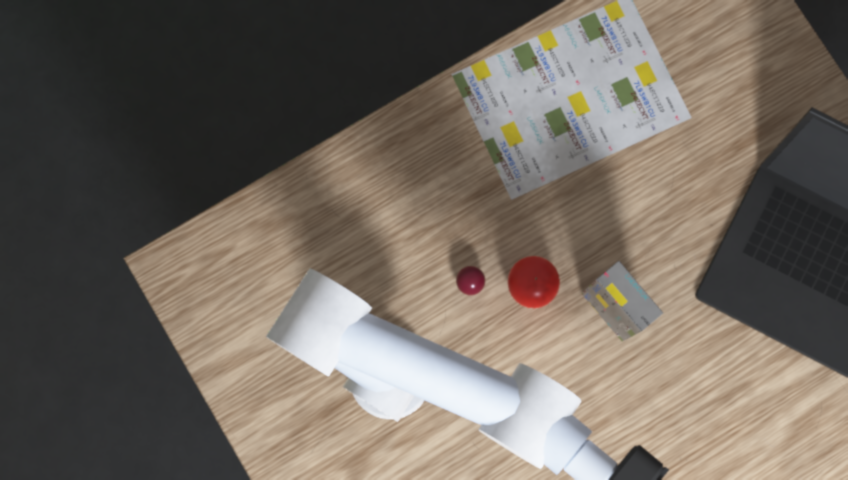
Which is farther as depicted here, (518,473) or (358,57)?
(358,57)

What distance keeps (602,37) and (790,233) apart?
0.40 m

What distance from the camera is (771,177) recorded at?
193.3 cm

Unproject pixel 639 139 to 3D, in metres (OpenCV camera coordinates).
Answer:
(0.320, -0.149, 1.953)

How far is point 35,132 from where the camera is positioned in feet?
9.04

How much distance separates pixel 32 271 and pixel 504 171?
1211mm

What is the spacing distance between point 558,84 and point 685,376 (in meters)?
0.47

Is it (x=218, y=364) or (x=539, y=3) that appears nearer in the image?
(x=218, y=364)

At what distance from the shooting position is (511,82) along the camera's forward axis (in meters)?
1.97

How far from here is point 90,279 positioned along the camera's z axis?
270.7 cm

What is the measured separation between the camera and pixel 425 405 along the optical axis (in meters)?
1.89

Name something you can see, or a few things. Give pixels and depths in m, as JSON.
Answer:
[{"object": "box", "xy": [622, 302], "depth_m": 1.744}]

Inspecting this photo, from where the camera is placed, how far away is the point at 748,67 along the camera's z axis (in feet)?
6.47

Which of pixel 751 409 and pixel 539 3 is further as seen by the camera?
pixel 539 3

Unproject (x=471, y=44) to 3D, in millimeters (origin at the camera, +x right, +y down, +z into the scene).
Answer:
(101, -414, 2788)

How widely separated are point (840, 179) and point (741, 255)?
176 mm

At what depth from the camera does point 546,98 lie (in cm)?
196.2

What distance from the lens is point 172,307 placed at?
1.91 metres
